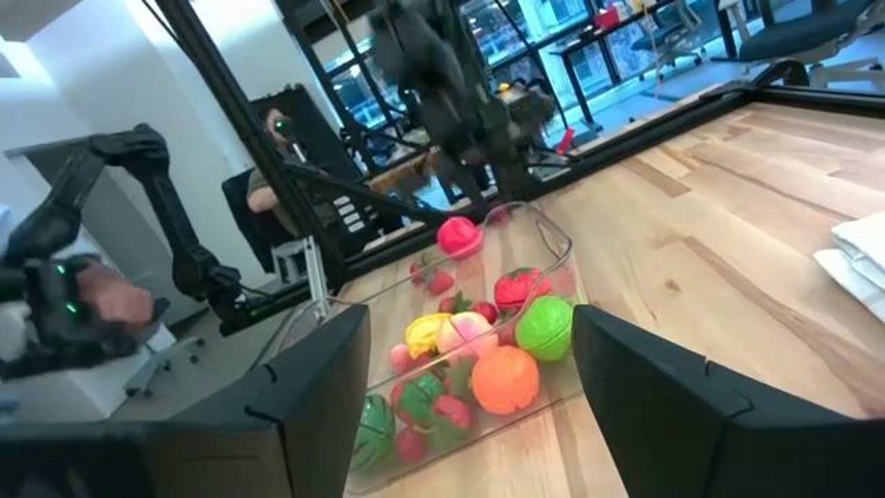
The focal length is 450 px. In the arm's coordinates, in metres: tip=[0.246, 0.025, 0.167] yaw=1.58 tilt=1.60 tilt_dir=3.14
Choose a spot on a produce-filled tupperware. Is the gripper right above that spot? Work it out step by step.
Produce-filled tupperware: pixel (472, 365)
Where the gripper would land: below the picture
Gap right in the picture ≈ -0.044 m
Gap up in the picture ≈ 0.166 m
Picture right, in the arm's axes = (cos(yaw), sin(yaw)) = (cos(1.58), sin(1.58)) = (-0.009, 1.000)
Picture up, in the arm's axes = (-sin(yaw), cos(yaw)) = (-1.000, -0.009)
Move = gap right × picture right + gap up × picture up = -0.044 × (-0.009, 1.000) + 0.166 × (-1.000, -0.009) = (-0.166, -0.045) m
Target = tip + move = (0.246, 0.025) + (-0.166, -0.045) = (0.080, -0.020) m
Distance to move = √((-0.166)² + (-0.045)²) = 0.172 m
Lined up (within 0.02 m)? 0.172 ≥ 0.02, so no
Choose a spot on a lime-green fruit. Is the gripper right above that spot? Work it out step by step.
Lime-green fruit: pixel (545, 323)
Where the gripper would land: below the picture
Gap right in the picture ≈ 0.013 m
Gap up in the picture ≈ 0.174 m
Picture right, in the arm's axes = (cos(yaw), sin(yaw)) = (cos(1.58), sin(1.58)) = (-0.009, 1.000)
Picture up, in the arm's axes = (-sin(yaw), cos(yaw)) = (-1.000, -0.009)
Move = gap right × picture right + gap up × picture up = 0.013 × (-0.009, 1.000) + 0.174 × (-1.000, -0.009) = (-0.174, 0.011) m
Target = tip + move = (0.246, 0.025) + (-0.174, 0.011) = (0.072, 0.036) m
Distance to move = √((-0.174)² + 0.011²) = 0.174 m
Lined up (within 0.02 m)? 0.174 ≥ 0.02, so no
